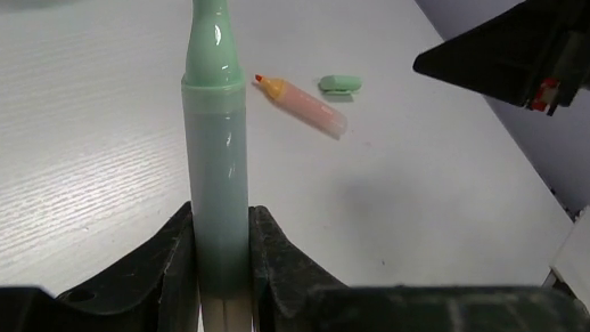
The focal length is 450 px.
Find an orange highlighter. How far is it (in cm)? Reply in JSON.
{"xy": [284, 94], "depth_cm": 41.4}
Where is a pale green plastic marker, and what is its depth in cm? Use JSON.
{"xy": [213, 82], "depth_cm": 9.6}
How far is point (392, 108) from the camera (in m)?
0.511
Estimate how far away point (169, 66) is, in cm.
37.4
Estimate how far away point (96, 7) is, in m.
0.364
